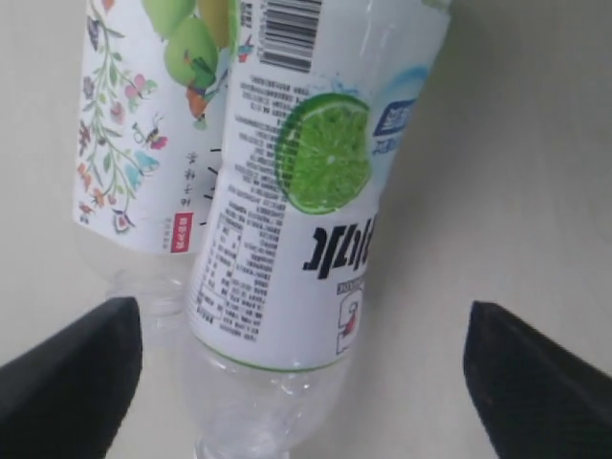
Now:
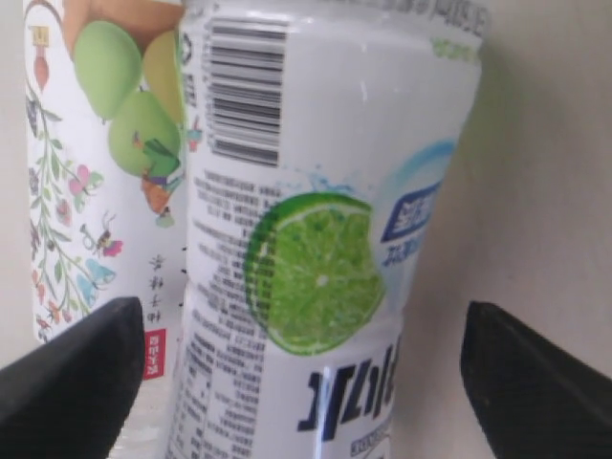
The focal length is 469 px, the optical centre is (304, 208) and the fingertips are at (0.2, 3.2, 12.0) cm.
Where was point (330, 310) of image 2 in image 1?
[334, 182]
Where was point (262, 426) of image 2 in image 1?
[278, 266]
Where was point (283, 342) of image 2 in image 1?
[298, 205]
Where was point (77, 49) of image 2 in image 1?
out of view
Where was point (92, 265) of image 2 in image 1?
[140, 156]
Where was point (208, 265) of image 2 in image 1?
[246, 148]
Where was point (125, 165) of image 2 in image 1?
[176, 76]
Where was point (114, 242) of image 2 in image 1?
[160, 138]
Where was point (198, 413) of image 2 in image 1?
[229, 260]
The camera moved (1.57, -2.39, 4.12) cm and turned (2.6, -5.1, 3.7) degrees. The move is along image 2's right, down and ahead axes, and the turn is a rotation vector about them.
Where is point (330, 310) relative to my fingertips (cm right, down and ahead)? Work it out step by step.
In image 1: (334, 182)
Lens distortion: small
With the camera's turn undone = (334, 182) rotated by (-2.6, 5.1, -3.7) degrees = (375, 200)
Shift in y = 200 - 310 = -110 px
Pixels from centre = 200 - 208 = -8 px
Depth = (focal length * move down - pixels from centre * move ahead) / shift = (469 * (-2.39) - (-8) * 4.12) / (-110) = (-1120.91 - (-32.96)) / (-110) = -1087.95 / (-110) = 9.9 cm
Right of the camera = (x - centre x) * depth / focal length = (330 - 304) * 9.9 / 469 = 0.5 cm
Down from the camera = (y - centre y) * depth / focal length = (310 - 208) * 9.9 / 469 = 2.2 cm
Offset = (right, down, depth) - fingertips = (0.5, 2.2, 9.9) - (0.2, 3.2, 12.0) = (0.3, -1.0, -2.1) cm
Between the fingers? maybe
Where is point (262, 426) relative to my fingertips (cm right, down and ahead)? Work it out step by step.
In image 1: (278, 266)
Lens distortion: small
With the camera's turn undone = (278, 266) rotated by (-2.6, 5.1, -3.7) degrees = (324, 288)
Shift in y = 288 - 426 = -138 px
Pixels from centre = 288 - 208 = 80 px
Depth = (focal length * move down - pixels from centre * move ahead) / shift = (469 * (-2.39) - 80 * 4.12) / (-138) = (-1120.91 - 329.6) / (-138) = -1450.51 / (-138) = 10.5 cm
Right of the camera = (x - centre x) * depth / focal length = (262 - 304) * 10.5 / 469 = -0.9 cm
Down from the camera = (y - centre y) * depth / focal length = (426 - 208) * 10.5 / 469 = 4.9 cm
Offset = (right, down, depth) - fingertips = (-0.9, 4.9, 10.5) - (0.2, 3.2, 12.0) = (-1.1, 1.7, -1.5) cm
Between the fingers? maybe
